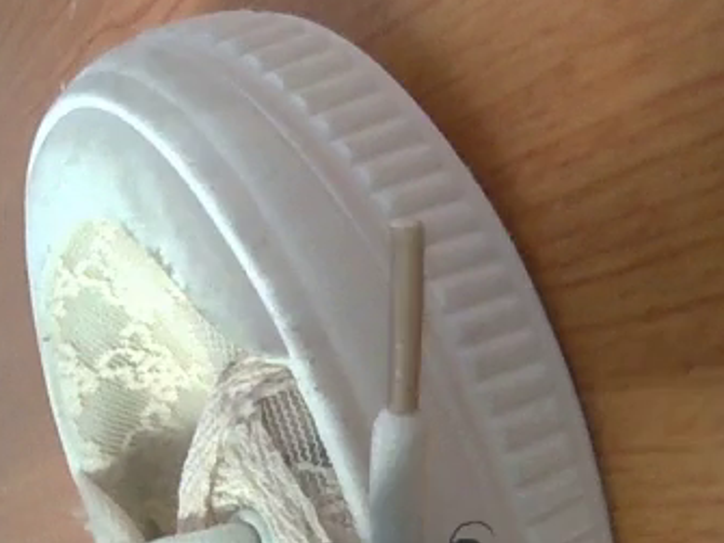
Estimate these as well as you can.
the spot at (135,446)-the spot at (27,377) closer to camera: the spot at (135,446)
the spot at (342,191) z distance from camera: 0.111m
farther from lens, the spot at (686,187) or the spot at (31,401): the spot at (31,401)
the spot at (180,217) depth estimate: 0.113m
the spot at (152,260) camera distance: 0.122m
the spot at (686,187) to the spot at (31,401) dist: 0.273m
